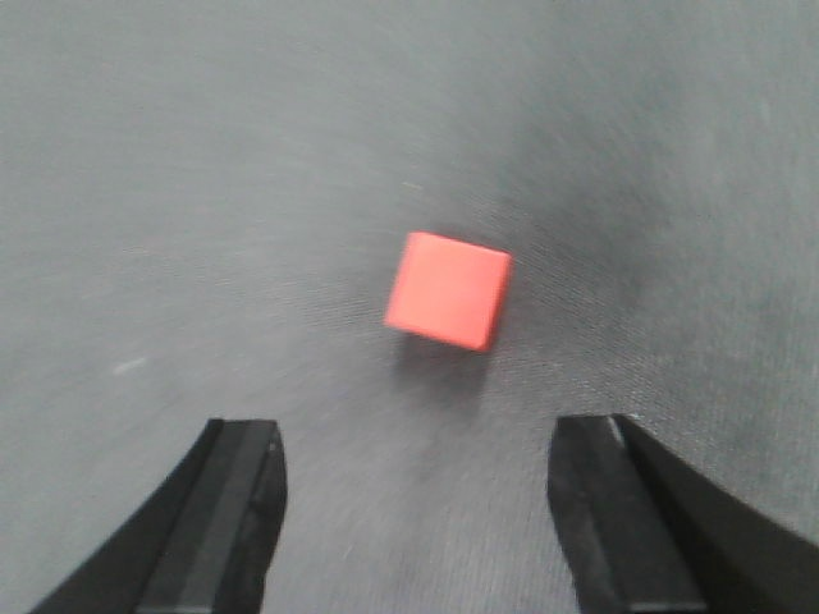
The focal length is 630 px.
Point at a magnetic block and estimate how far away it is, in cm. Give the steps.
Location: (451, 282)
Endpoints: (397, 276), (499, 304)
Size in the image = √((499 − 397)² + (304 − 276)²) = 106 px
Actual size ≈ 3.6 cm
Distance = focal length × actual size / size in the image = 630 × 3.6 / 106 = 21.4 cm
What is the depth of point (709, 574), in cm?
7.4
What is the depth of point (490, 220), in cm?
25.1
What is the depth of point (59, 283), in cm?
26.9
